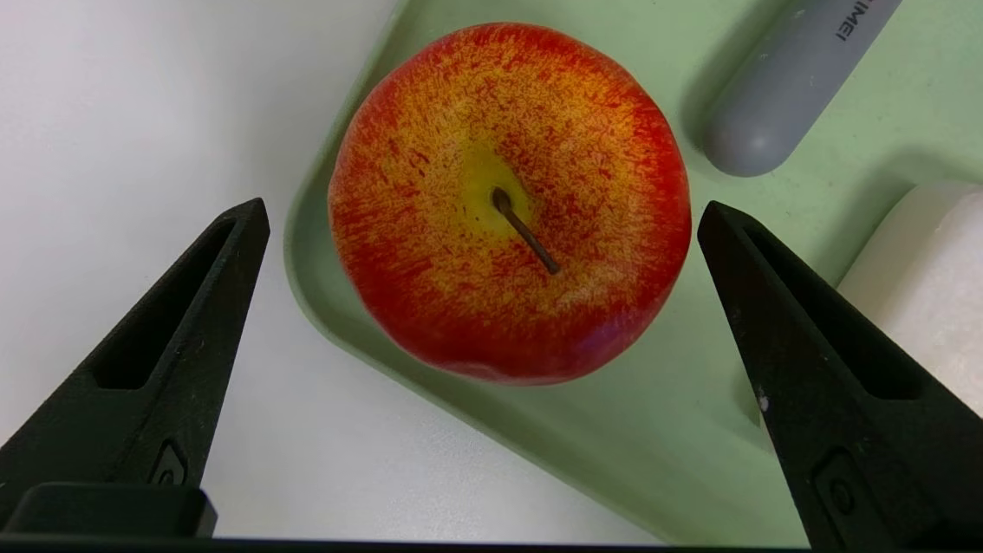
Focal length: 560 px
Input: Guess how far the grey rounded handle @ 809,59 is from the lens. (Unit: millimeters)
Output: 139 mm.
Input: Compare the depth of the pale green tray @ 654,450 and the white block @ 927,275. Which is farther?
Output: The pale green tray.
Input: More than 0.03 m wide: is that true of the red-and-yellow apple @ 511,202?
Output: Yes.
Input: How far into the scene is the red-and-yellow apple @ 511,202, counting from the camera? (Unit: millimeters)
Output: 113 mm.
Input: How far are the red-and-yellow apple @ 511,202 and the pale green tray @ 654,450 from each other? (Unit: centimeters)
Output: 11.0 cm.
